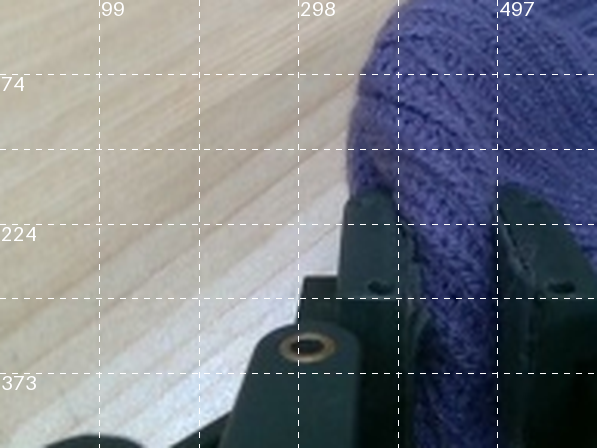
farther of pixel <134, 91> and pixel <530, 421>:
Pixel <134, 91>.
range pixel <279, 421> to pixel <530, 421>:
0.04 m.
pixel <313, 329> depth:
0.08 m.
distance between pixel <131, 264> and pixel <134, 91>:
0.05 m.
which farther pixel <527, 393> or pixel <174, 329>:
Pixel <174, 329>.
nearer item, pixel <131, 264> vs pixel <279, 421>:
Pixel <279, 421>.
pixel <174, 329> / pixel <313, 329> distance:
0.10 m.
